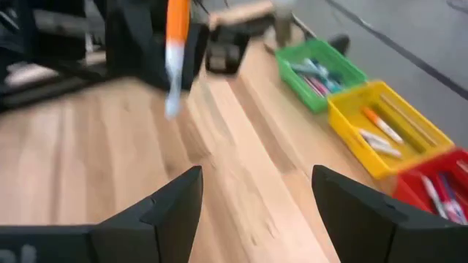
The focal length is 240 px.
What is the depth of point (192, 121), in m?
0.47
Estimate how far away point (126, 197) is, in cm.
38.5
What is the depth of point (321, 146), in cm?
41.6
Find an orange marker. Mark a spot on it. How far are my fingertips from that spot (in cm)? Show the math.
Where the fingertips would meet: at (257, 173), depth ≈ 10.9 cm
Orange marker: at (371, 115), depth ≈ 43.3 cm
Forward = object depth - fingertip depth = 43.3 - 10.9 = 32.4 cm
Right of the fingertips ≈ 24.0 cm
Down from the fingertips ≈ -5.0 cm
Distance = √(forward² + right² + down²) = √(32.4² + 24.0² + (-5.0)²) = 40.6 cm
